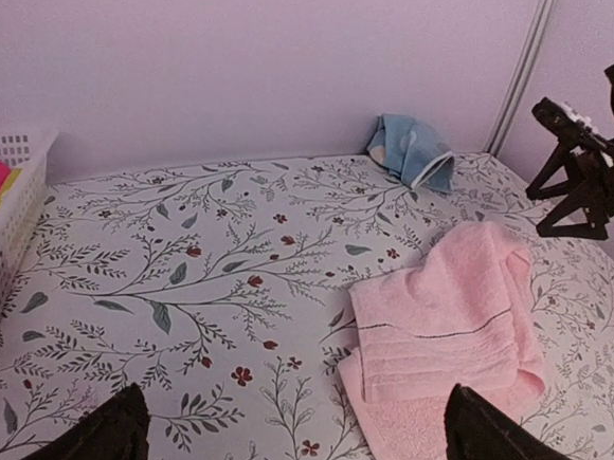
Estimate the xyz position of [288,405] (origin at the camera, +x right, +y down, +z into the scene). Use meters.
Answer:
(-0.014, 0.137, 0.258)

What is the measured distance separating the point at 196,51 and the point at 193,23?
38 mm

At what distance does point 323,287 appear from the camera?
36.3 cm

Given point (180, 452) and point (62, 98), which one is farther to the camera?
point (62, 98)

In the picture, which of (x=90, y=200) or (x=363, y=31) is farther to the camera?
(x=363, y=31)

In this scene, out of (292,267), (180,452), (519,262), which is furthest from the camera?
(519,262)

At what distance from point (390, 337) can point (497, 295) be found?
0.426ft

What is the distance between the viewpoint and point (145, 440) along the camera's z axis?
0.292 feet

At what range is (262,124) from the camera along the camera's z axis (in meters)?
0.529

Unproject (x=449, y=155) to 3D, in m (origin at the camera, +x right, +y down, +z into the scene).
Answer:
(0.244, -0.126, 0.577)

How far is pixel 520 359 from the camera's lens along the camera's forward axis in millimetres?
303

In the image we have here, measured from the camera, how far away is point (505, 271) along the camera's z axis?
396 mm

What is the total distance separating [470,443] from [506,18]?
0.799 metres

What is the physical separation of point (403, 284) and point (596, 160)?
0.244 meters

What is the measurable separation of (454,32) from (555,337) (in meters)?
0.537

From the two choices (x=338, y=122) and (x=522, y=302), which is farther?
(x=338, y=122)

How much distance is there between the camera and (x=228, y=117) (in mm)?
498

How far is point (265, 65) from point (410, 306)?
36.8 centimetres

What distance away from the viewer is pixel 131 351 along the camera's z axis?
263 mm

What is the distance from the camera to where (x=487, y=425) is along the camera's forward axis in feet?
0.232

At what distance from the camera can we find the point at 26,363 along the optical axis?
223 mm

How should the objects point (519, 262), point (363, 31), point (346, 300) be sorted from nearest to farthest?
point (346, 300), point (519, 262), point (363, 31)

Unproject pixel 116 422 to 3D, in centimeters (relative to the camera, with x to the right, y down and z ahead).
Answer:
(-4.8, 4.9, 7.4)
